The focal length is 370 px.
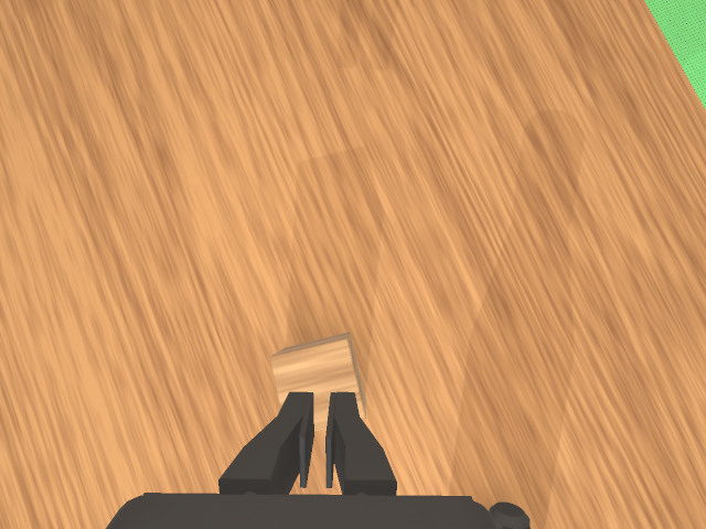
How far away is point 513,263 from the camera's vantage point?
0.258m

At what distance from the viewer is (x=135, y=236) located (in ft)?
0.875

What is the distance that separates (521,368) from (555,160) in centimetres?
14.7

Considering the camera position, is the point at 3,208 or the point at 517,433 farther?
the point at 3,208

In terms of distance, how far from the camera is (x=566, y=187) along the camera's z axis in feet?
0.861

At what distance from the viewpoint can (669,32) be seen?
1108 millimetres

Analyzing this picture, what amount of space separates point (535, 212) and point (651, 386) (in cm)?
13.7

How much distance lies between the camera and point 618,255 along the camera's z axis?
257mm

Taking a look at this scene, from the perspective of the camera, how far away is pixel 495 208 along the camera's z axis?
26.2 cm

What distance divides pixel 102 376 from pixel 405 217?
0.776ft

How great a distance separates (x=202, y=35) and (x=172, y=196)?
12.4 cm

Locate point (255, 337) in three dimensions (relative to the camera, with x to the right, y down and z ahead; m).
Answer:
(-0.067, 0.050, 0.258)

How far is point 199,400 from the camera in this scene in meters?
0.254

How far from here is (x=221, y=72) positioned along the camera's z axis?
0.277 metres

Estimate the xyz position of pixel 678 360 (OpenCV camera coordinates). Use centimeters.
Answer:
(21.7, 6.4, 24.9)

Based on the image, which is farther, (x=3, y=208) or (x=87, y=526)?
(x=3, y=208)
